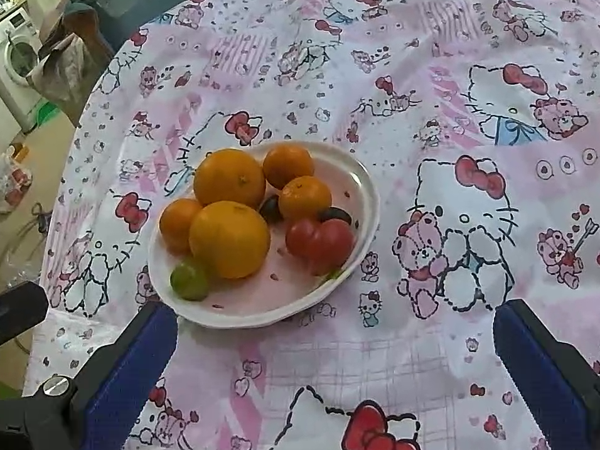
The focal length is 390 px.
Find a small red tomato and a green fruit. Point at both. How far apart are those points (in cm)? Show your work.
Small red tomato: at (299, 236), depth ~ 28.4 cm
Green fruit: at (187, 279), depth ~ 26.1 cm
Offset in the image plane ~ 8.6 cm
Depth offset = 28.4 - 26.1 = 2.3 cm
Total distance = sqrt(offset in the image plane**2 + depth offset**2) = sqrt(8.6**2 + 2.3**2) = 8.9 cm
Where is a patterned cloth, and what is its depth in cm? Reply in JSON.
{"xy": [575, 140], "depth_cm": 28.9}
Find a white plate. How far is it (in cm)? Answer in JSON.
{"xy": [282, 290], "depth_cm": 27.7}
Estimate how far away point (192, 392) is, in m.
0.229
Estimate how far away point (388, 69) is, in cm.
42.5
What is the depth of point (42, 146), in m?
1.805
